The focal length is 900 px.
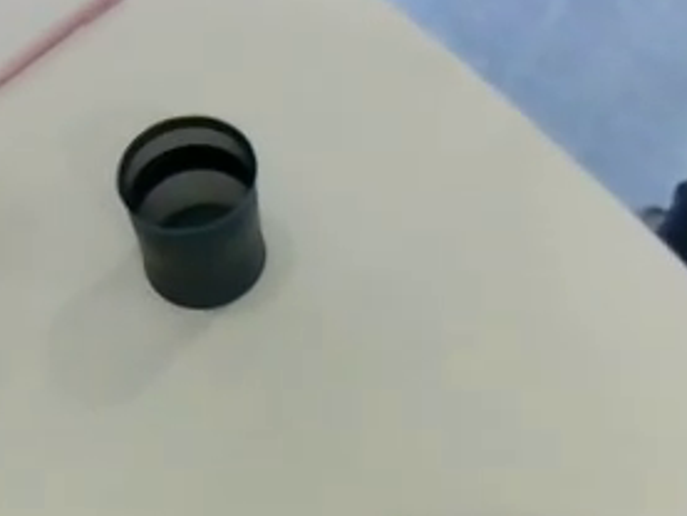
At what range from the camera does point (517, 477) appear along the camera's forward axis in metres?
0.53

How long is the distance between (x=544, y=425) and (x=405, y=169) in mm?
204

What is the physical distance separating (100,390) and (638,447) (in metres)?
0.34

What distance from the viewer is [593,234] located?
2.021 feet

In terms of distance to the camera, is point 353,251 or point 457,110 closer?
point 353,251

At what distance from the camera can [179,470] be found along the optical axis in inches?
20.64

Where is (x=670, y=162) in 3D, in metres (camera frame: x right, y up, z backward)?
(0.686, 0.215, -1.805)

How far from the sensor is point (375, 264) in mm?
598

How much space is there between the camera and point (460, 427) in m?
0.54

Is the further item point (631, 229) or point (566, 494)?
point (631, 229)

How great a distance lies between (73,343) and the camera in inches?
22.19

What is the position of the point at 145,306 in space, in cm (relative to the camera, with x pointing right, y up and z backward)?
(-12.9, -3.1, -57.8)

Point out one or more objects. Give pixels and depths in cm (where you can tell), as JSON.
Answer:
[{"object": "reddish-brown pen", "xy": [55, 38], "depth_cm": 69.6}, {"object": "black mesh pen holder", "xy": [194, 212]}]

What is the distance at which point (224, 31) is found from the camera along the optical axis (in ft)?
2.30

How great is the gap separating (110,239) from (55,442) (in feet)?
0.49

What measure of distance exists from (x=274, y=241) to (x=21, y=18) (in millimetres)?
312

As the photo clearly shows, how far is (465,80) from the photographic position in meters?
0.68

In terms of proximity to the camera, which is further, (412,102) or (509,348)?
(412,102)
